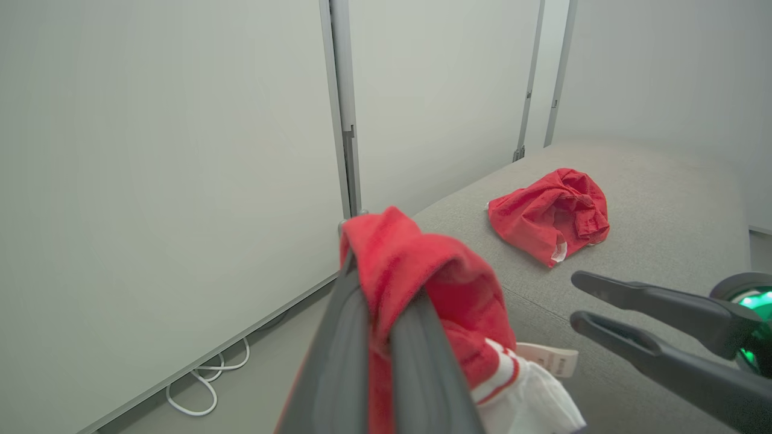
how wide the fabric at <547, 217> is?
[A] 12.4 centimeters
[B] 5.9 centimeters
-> [A]
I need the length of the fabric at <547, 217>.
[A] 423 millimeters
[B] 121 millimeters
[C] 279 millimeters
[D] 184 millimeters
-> [D]
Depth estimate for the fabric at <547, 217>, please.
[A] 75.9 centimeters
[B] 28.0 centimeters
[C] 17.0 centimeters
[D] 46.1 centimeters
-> [D]
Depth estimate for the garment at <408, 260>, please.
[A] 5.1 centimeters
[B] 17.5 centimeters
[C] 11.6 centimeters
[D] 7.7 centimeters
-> [D]
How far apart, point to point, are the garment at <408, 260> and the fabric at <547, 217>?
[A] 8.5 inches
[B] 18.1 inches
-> [B]
